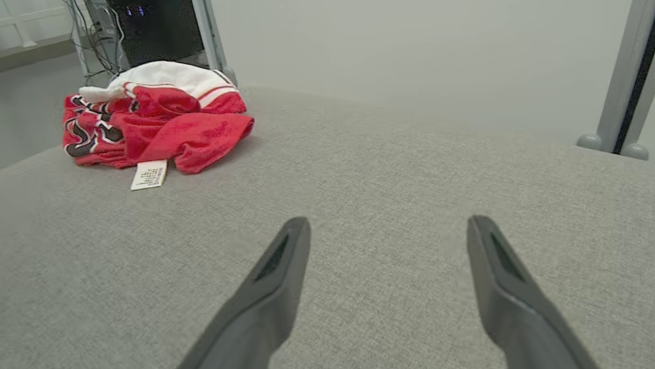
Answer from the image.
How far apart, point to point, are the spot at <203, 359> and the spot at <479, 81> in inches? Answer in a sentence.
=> They're about 29.7 inches apart.
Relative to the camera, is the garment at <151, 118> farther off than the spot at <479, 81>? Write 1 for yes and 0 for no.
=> 0
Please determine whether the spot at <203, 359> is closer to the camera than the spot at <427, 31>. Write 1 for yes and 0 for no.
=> 1
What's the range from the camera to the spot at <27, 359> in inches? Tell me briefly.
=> 9.0 inches or so.
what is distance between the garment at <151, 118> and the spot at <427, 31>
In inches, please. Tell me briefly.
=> Straight line: 21.8 inches.
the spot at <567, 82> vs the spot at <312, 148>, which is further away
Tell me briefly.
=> The spot at <567, 82>, by depth.
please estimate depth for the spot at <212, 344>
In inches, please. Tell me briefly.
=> Around 2.8 inches.
